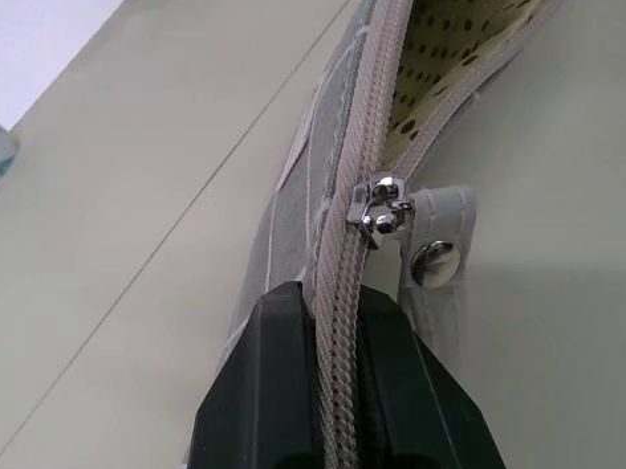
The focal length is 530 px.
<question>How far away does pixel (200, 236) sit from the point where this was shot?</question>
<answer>Roughly 24.7 centimeters.</answer>
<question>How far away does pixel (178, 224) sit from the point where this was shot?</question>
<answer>Roughly 26.4 centimeters.</answer>
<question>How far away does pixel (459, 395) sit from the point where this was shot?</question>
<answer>Roughly 6.5 centimeters.</answer>
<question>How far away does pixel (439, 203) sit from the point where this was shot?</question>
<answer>Roughly 7.8 centimeters.</answer>
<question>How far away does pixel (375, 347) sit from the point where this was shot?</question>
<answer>Roughly 6.8 centimeters.</answer>
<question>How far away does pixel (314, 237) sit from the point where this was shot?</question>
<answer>Roughly 8.2 centimeters.</answer>
